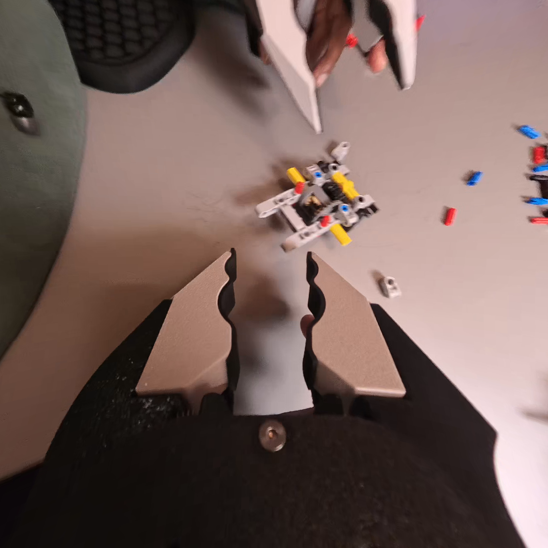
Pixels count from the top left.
i need the depth for the spot at pixel (57, 59)
In cm, please.
Answer:
Around 18.0 cm
Distance, the spot at pixel (23, 123) to the spot at pixel (57, 59), in cm?
Answer:
Around 7.3 cm
Which is farther out, the spot at pixel (73, 132) or the spot at pixel (23, 123)?
Answer:
The spot at pixel (73, 132)
Where along the depth axis is the spot at pixel (10, 243), counting from the camera, in cm?
Answer:
Around 14.8 cm
distance the spot at pixel (73, 132) and the spot at pixel (10, 243)
In cm, please.
Answer:
Around 10.0 cm
Which of the spot at pixel (206, 324) and the spot at pixel (453, 209) is the camera farther from?
Answer:
The spot at pixel (453, 209)
does the spot at pixel (537, 294) exceed 12 cm in distance from the camera
True or false?
Answer:
True
